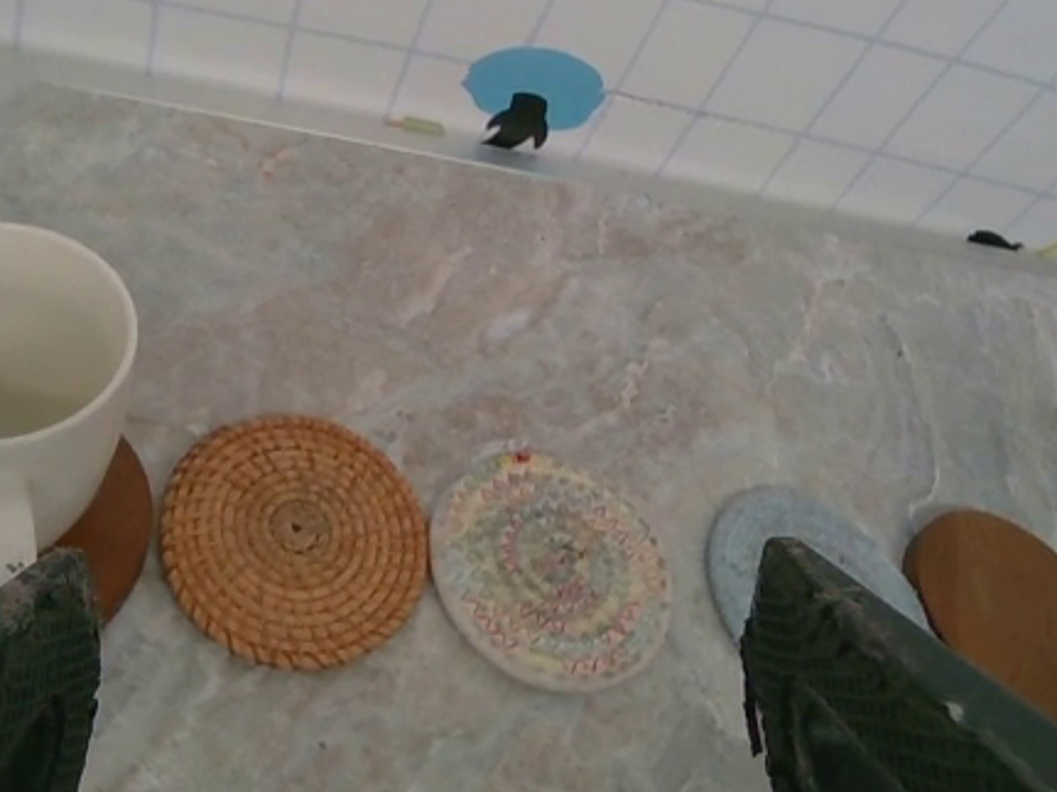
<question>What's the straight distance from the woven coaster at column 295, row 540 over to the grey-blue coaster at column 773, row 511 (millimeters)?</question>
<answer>230 mm.</answer>
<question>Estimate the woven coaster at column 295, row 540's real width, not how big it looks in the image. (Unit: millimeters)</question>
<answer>104 mm.</answer>
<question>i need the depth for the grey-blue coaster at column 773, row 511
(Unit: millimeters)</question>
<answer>453 mm.</answer>
